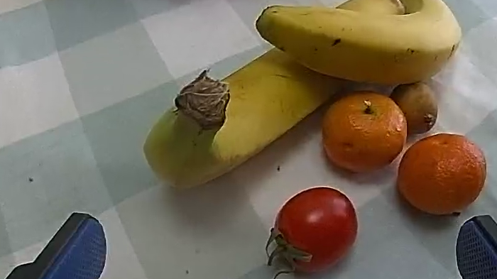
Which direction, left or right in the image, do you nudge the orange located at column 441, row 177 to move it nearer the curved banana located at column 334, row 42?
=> Left.
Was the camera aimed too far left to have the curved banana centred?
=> Yes.
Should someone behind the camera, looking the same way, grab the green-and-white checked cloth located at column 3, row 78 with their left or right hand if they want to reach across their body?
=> Right.
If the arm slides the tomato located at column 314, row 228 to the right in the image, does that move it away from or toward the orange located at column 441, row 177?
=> Toward.
